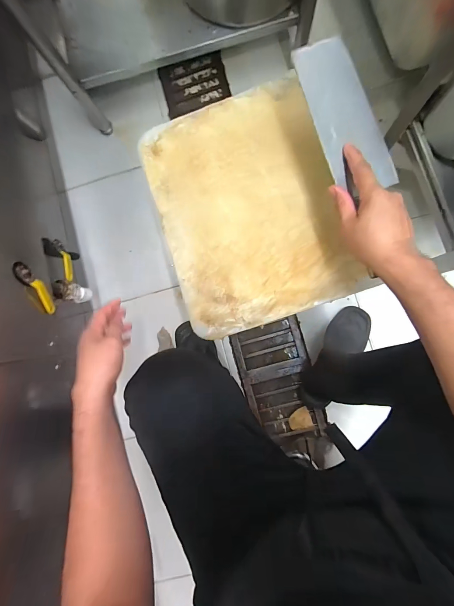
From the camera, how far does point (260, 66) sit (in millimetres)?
882

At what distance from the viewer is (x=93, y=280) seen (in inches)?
36.02

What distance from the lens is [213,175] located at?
0.508 metres

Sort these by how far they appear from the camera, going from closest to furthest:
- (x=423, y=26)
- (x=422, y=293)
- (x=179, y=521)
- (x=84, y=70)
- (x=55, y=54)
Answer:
1. (x=422, y=293)
2. (x=179, y=521)
3. (x=423, y=26)
4. (x=55, y=54)
5. (x=84, y=70)

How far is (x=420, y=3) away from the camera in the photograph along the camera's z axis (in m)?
0.556

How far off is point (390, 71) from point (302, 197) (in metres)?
0.690

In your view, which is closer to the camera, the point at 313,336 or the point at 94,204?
the point at 313,336

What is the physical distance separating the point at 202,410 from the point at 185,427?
3.2 centimetres

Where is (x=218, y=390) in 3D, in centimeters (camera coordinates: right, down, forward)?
(-1.3, 13.1, 43.9)

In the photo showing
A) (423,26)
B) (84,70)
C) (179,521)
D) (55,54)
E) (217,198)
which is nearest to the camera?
(179,521)

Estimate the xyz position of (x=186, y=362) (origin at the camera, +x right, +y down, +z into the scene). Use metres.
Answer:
(-0.061, 0.088, 0.436)

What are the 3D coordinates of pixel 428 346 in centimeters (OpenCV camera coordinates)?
(23.2, 5.0, 33.7)

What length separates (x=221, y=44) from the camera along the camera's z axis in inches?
29.40

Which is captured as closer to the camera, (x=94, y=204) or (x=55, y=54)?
(x=55, y=54)

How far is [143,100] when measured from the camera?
0.925 metres

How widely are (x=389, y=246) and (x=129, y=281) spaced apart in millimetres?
748

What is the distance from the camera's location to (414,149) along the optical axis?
2.020 ft

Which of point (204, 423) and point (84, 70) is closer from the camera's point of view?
point (204, 423)

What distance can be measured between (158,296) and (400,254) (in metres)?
0.711

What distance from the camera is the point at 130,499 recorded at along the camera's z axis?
360mm

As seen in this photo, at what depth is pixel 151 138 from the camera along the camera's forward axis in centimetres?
52.2

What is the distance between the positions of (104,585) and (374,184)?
1.794ft

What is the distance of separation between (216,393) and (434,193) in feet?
1.943
